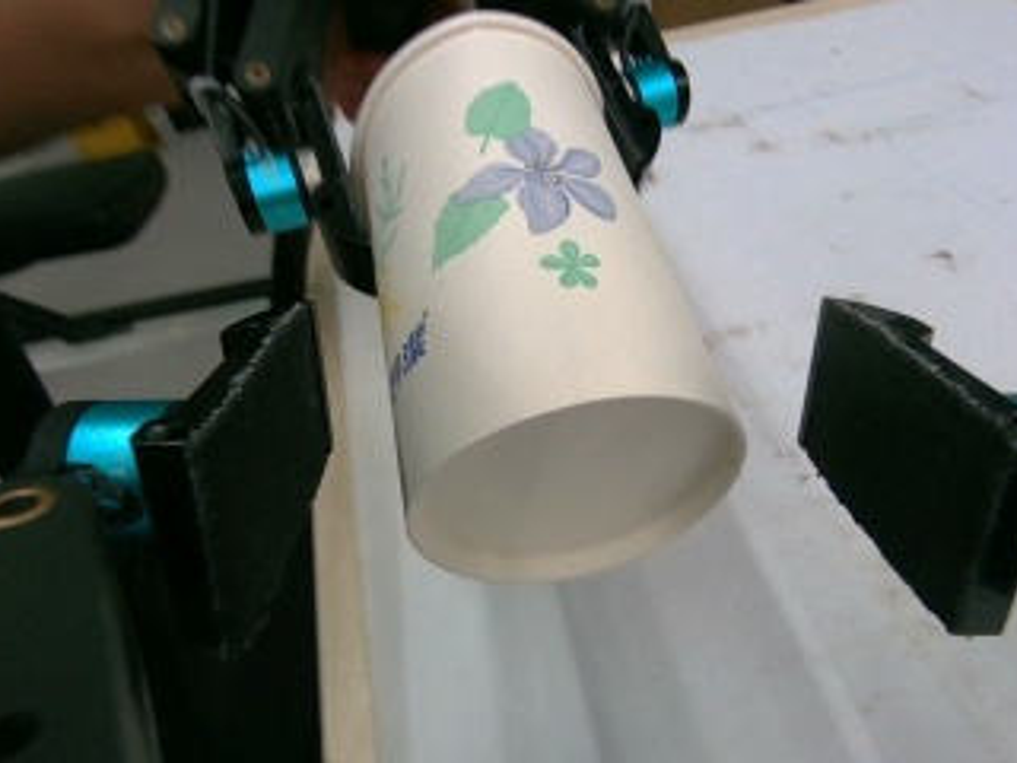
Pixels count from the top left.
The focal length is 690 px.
The span of the paper cup from edge to edge is 4.5 cm.
In the real world, the longest dimension of the paper cup is about 9.9 cm.
